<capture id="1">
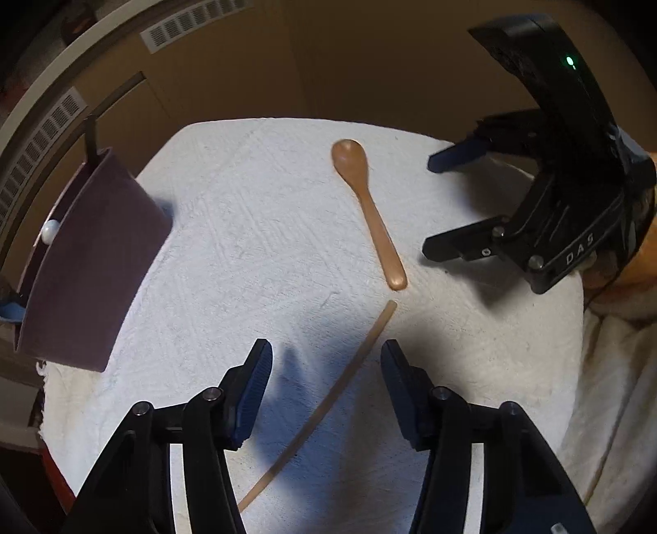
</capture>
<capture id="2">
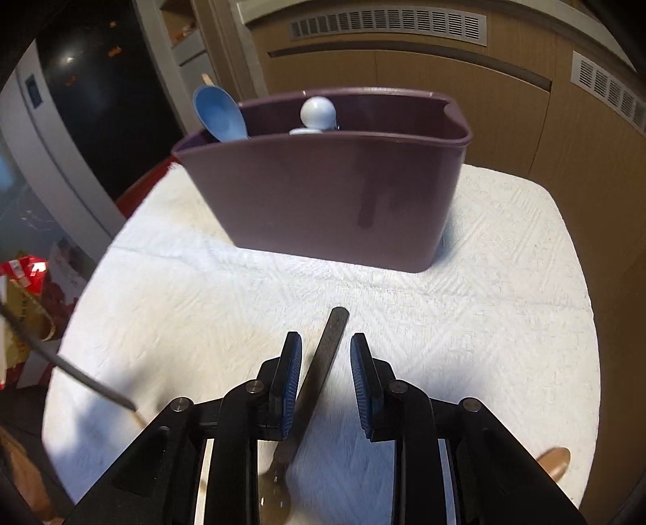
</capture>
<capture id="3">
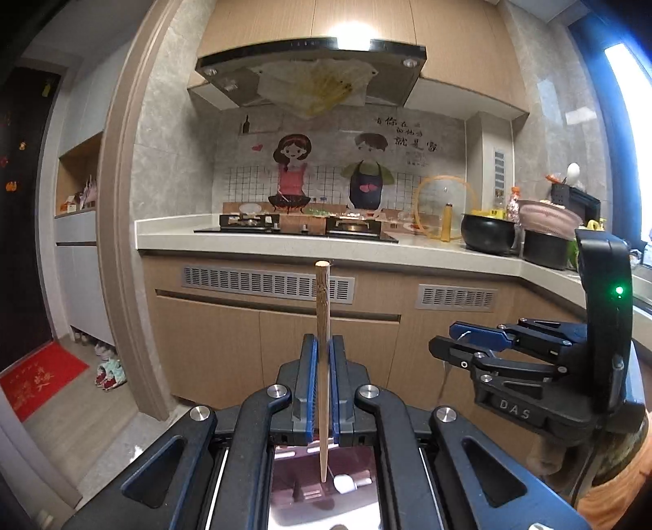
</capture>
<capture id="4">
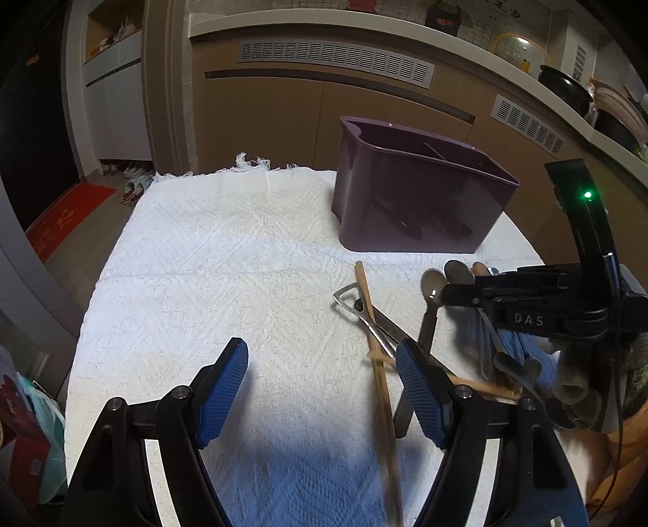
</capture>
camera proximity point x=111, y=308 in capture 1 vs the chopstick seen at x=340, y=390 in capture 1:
The chopstick seen at x=340, y=390 in capture 1
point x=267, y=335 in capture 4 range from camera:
6.6 inches
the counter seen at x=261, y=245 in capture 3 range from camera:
27.5 inches
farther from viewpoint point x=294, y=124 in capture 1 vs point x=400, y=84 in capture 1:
Point x=400, y=84 in capture 1
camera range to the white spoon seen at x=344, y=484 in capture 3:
9.5 inches
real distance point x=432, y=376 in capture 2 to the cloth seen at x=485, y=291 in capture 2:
3.0 inches
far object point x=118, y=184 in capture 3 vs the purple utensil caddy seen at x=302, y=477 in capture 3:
Point x=118, y=184 in capture 3
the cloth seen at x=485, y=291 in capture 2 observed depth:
6.1 inches
